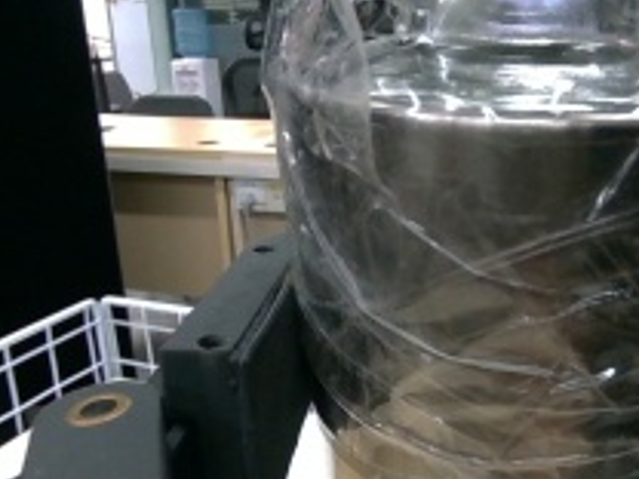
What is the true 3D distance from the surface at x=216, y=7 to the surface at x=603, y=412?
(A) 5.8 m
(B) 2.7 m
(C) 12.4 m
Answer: A
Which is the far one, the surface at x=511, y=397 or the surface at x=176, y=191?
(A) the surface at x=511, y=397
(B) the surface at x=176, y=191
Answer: B
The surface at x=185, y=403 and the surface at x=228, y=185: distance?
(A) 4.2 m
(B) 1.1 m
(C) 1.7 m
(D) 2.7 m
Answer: C
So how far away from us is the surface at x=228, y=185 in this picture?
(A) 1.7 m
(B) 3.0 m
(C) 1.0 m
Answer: A
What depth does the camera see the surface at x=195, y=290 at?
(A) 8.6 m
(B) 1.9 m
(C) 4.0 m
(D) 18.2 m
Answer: B
